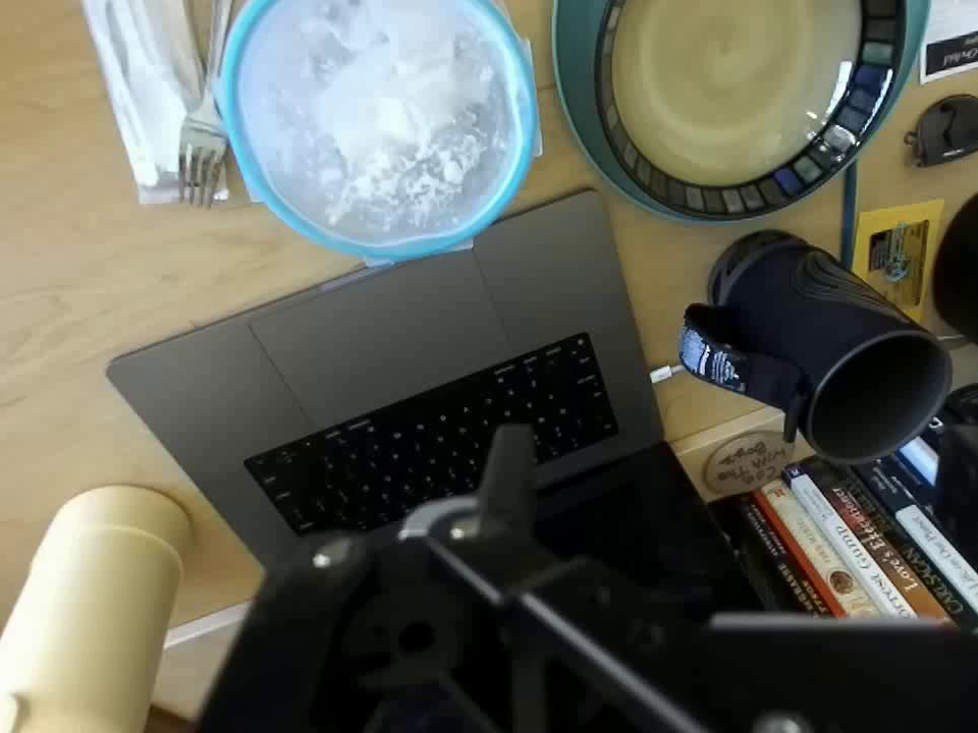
Could you tell me how long the dark mug located at 801,342 is in the real world (inches)? No need to be exact. Answer in JSON. Answer: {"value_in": 7}
Could a parallel gripper set to 2 inches close around the dark mug located at 801,342? Answer in JSON. Answer: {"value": false}
Depth reading at the dark mug located at 801,342 (inches)? No need to be exact. Answer in JSON. Answer: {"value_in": 19}
